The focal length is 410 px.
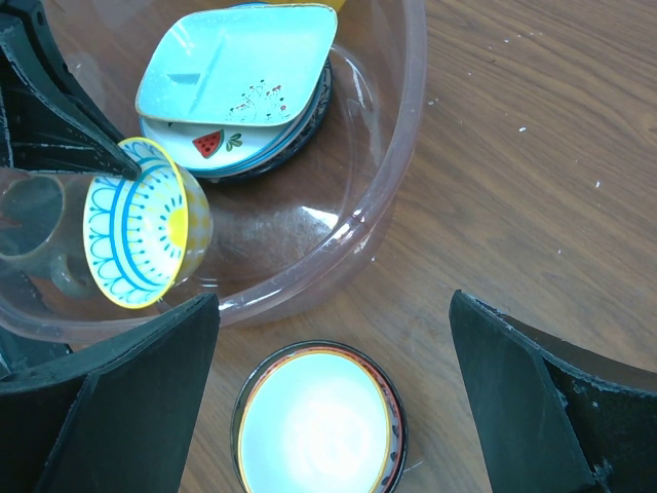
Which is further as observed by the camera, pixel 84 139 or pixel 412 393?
pixel 412 393

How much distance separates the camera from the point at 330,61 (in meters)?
0.43

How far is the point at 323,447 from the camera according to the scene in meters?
0.29

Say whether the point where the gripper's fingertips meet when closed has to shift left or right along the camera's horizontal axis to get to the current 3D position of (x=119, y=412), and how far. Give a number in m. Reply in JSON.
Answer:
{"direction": "left", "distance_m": 0.043}

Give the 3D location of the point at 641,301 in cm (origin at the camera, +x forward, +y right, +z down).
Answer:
(32.7, 25.0, 4.0)

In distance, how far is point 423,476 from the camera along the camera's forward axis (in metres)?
0.32

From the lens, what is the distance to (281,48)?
392 millimetres

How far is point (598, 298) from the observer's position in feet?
1.10

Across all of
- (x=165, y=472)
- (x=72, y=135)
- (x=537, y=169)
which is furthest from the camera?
(x=537, y=169)

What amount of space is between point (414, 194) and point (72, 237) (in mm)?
331

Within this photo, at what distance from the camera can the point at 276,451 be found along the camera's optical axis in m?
0.29

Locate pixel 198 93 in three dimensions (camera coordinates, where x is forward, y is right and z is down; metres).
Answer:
(0.414, -0.142, -0.164)

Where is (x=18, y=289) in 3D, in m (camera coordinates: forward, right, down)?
(0.296, -0.236, 0.027)

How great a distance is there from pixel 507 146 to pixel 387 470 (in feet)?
1.02

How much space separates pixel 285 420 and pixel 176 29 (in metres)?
0.42

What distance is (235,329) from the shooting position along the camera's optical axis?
1.286 feet

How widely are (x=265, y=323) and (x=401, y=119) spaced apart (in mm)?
234

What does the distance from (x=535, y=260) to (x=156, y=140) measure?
1.289 ft

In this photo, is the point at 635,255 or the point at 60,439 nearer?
the point at 60,439

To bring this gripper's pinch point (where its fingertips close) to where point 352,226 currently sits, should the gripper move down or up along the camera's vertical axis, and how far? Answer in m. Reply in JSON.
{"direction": "up", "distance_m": 0.033}

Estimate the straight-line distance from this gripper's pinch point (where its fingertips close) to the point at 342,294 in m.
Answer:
0.23

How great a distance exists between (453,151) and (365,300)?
17.2cm

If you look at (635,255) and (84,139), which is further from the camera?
(635,255)

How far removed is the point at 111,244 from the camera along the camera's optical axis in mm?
321

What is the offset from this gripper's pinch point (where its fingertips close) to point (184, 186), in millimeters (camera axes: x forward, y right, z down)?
(115, -99, -61)

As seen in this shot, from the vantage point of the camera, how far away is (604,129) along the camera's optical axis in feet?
1.24

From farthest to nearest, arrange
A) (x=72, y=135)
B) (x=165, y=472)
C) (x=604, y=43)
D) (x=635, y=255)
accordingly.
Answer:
(x=604, y=43)
(x=635, y=255)
(x=72, y=135)
(x=165, y=472)
